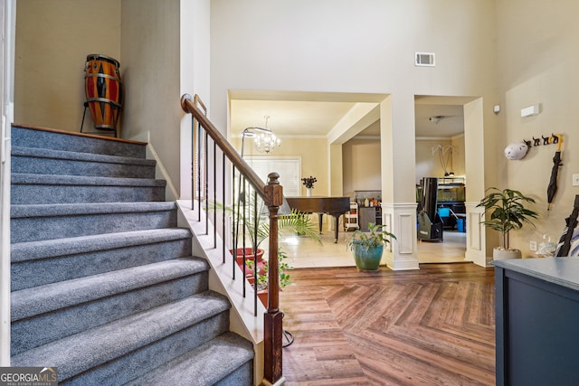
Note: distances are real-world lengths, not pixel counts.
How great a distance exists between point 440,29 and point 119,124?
173 inches

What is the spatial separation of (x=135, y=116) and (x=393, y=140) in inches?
125

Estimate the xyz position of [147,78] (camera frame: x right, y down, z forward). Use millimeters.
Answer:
(-1347, -1093, 2461)

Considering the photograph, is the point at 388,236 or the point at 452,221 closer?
the point at 388,236

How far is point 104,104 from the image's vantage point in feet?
8.39

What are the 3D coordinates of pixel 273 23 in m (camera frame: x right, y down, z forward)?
(-0.22, -2.32, 3.54)

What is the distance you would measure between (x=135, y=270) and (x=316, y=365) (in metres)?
1.17

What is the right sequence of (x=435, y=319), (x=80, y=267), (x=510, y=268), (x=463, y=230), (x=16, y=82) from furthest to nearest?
1. (x=463, y=230)
2. (x=16, y=82)
3. (x=435, y=319)
4. (x=80, y=267)
5. (x=510, y=268)

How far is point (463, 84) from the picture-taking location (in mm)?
3717

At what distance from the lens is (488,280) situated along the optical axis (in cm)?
305

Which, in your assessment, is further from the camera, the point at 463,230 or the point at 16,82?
the point at 463,230

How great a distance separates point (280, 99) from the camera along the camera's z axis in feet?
12.5

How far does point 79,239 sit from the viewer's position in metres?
1.35

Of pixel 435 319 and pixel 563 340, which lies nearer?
pixel 563 340

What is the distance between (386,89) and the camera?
3.63 meters

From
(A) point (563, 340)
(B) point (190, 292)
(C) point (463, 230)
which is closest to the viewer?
(A) point (563, 340)

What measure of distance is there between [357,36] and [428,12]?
1090mm

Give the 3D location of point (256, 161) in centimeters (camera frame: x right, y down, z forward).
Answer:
(-94, -90, 739)

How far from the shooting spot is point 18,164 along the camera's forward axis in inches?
61.9

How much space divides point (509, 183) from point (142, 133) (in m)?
4.64

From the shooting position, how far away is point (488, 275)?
326 cm

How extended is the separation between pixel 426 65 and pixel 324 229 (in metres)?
4.66

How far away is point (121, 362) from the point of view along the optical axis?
104 cm
